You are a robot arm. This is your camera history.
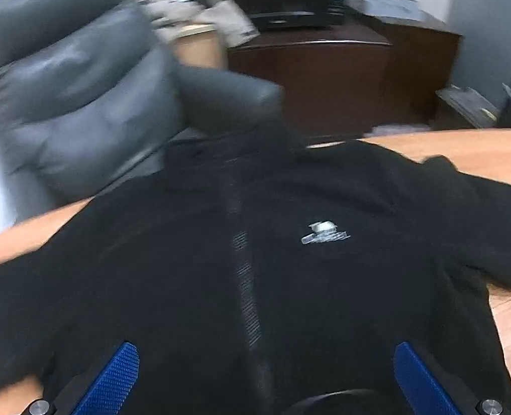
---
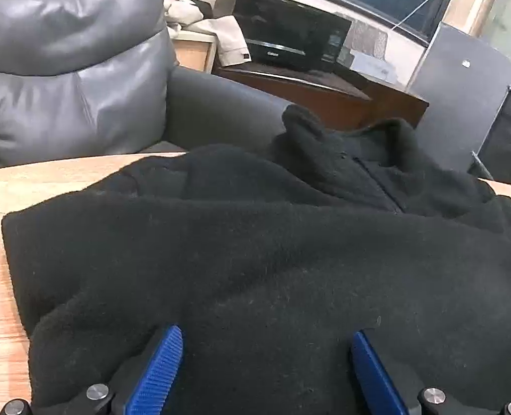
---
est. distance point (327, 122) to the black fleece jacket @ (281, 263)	47.6 inches
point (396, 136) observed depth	12.5 inches
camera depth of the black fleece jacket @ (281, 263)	5.8 inches
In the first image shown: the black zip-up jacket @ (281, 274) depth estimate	12.2 inches
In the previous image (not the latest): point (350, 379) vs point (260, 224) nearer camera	point (350, 379)
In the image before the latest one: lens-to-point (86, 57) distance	28.5 inches
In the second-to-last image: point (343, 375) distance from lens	9.4 inches
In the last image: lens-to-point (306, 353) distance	4.5 inches
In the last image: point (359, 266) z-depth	6.1 inches
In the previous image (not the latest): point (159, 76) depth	34.9 inches
